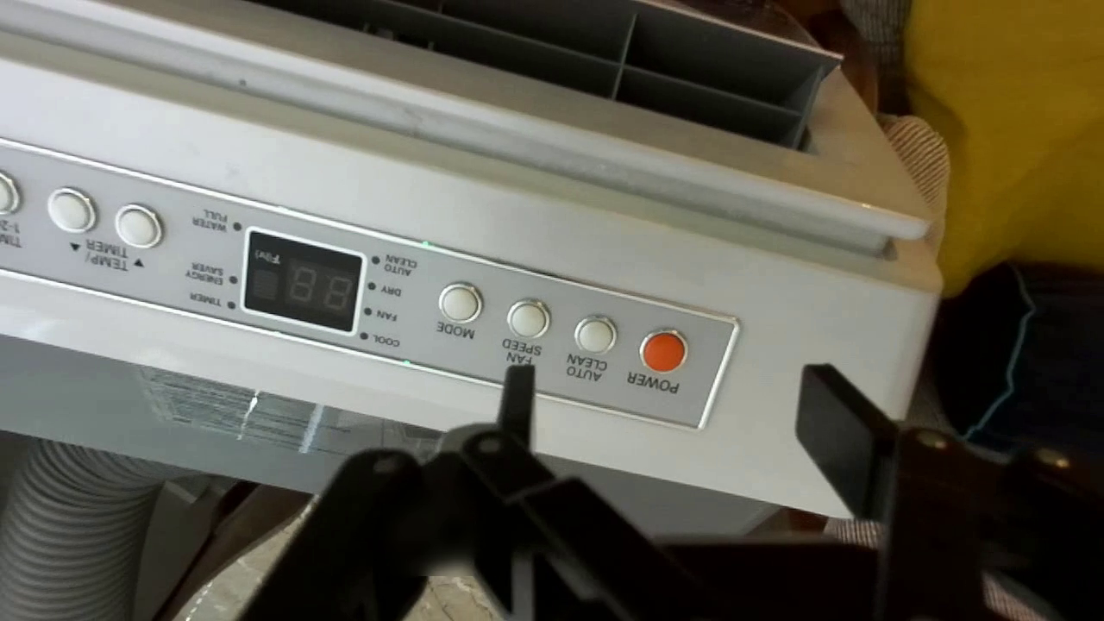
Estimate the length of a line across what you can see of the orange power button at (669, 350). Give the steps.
Physical size ≈ 1.6 cm
Opposite edges: (643, 357), (685, 346)
Size in pixels = sqrt((685 - 643)^2 + (357 - 346)^2) = 43 px
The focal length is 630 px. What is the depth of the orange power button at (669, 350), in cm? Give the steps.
Distance = focal length * physical size / size in pixels = 630 * 1.6 / 43 = 23.4 cm
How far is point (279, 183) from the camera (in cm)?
21.7
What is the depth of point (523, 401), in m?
0.140
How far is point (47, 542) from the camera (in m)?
0.620
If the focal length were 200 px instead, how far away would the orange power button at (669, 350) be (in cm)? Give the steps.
Distance = focal length * physical size / size in pixels = 200 * 1.6 / 43 = 7.4 cm
